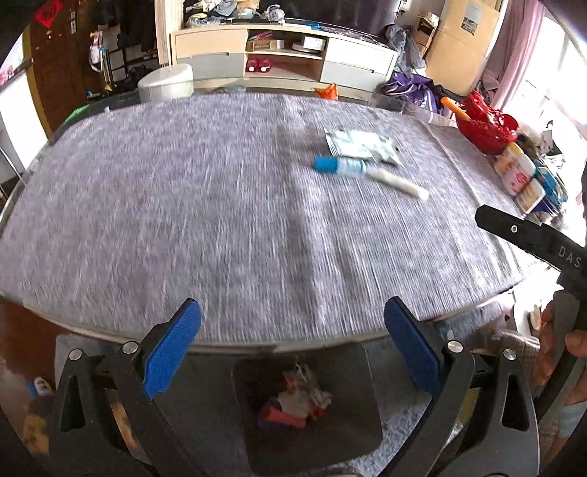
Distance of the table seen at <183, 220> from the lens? The camera is 7.3 inches from the table seen at <183, 220>.
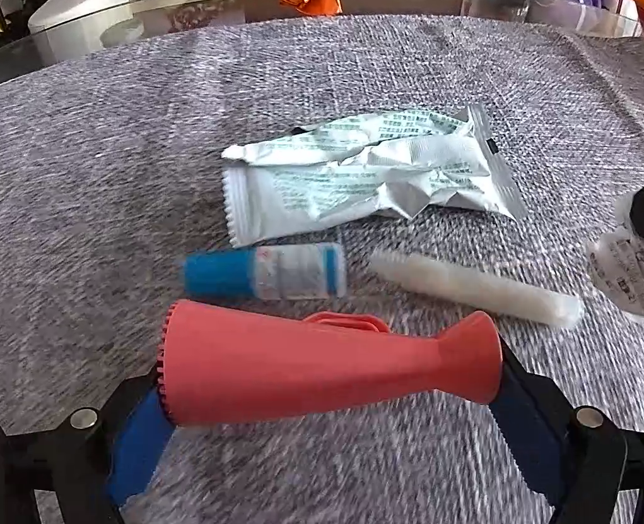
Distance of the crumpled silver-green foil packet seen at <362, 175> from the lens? The camera is 6.1 inches from the crumpled silver-green foil packet seen at <362, 175>.
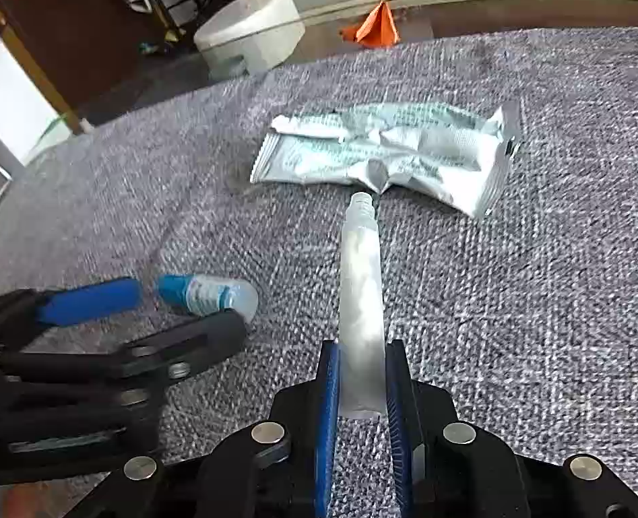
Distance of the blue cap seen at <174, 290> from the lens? The camera is 7.6 inches from the blue cap seen at <174, 290>.
